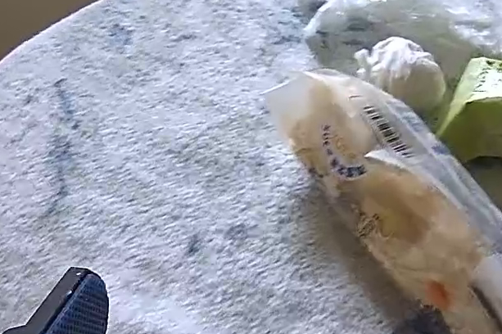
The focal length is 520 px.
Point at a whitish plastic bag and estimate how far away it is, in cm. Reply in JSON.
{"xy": [418, 210], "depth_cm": 18.2}
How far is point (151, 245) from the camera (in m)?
0.200
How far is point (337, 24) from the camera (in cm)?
30.0
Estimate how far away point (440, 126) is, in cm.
24.9
